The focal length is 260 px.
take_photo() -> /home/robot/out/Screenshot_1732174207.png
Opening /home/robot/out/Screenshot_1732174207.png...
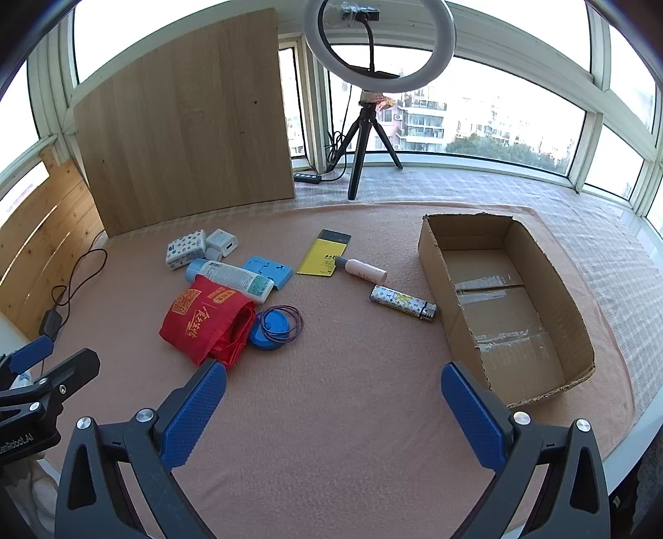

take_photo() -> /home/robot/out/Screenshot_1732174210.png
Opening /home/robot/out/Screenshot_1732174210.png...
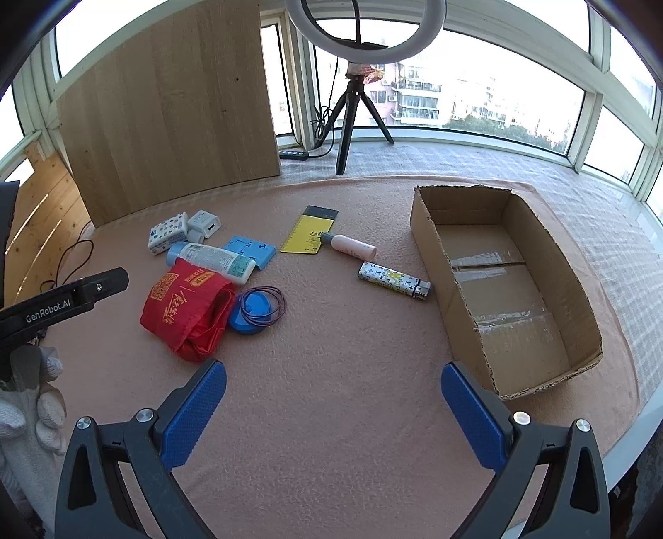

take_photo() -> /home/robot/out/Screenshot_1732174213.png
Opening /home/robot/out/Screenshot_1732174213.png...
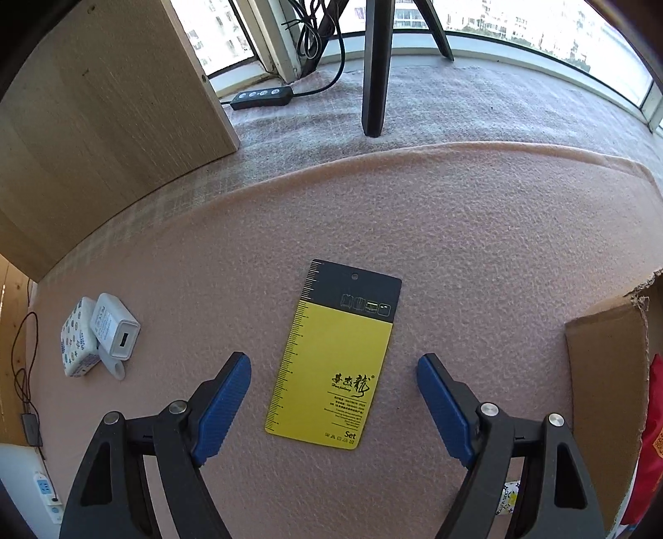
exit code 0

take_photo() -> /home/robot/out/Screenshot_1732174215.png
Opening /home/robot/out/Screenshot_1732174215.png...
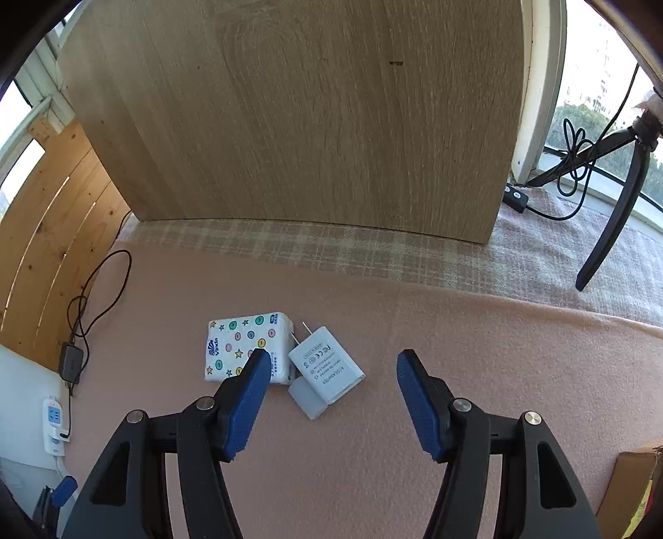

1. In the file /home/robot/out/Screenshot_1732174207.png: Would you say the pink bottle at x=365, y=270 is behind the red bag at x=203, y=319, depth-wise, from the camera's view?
Yes.
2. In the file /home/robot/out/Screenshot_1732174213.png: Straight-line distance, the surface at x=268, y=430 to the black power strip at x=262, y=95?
roughly 279 mm
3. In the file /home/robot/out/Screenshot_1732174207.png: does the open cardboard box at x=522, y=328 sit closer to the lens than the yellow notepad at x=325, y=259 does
Yes.
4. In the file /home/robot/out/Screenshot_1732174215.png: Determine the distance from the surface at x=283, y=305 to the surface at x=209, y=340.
That's roughly 73 mm.
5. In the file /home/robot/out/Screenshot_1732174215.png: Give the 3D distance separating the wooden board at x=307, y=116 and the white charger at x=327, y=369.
That's roughly 188 mm.
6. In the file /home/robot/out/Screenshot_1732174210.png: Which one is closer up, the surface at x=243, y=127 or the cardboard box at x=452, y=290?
the cardboard box at x=452, y=290
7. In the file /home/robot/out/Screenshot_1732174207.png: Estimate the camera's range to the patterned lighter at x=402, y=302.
300 mm, roughly.
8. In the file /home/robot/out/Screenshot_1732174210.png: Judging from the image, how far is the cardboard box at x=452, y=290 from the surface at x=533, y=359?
That's roughly 134 mm.
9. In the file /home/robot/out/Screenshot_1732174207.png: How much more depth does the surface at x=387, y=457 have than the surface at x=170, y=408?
133 mm, approximately.
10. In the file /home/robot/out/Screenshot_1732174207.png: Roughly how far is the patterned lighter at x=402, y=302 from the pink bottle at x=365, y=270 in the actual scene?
64 mm or so.
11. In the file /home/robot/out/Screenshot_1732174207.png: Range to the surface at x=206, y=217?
That's 481 mm.
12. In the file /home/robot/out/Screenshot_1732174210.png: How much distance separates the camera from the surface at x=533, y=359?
209 mm or so.
